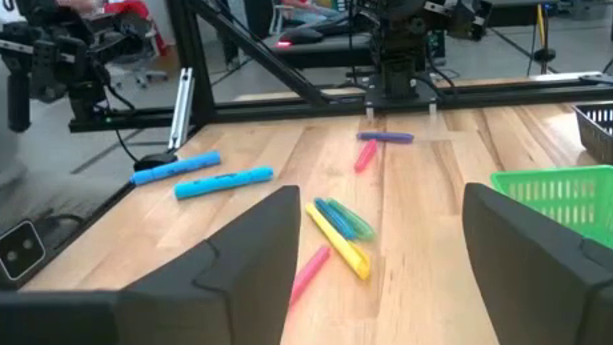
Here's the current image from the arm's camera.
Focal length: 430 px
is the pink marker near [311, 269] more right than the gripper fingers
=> No
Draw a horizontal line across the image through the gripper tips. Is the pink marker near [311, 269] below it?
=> Yes.
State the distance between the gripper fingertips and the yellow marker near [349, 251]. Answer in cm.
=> Roughly 29.3 cm.
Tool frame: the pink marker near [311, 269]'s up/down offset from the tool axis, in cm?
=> 19.2 cm down relative to the gripper axis.
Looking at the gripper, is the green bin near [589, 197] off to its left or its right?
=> Should be right.
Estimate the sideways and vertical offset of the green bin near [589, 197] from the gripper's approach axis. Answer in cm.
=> Move the gripper 21.5 cm right and 14.3 cm down.
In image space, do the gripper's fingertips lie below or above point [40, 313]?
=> In the photo, the gripper's fingertips are above point [40, 313].
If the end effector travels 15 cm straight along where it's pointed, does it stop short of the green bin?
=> Yes
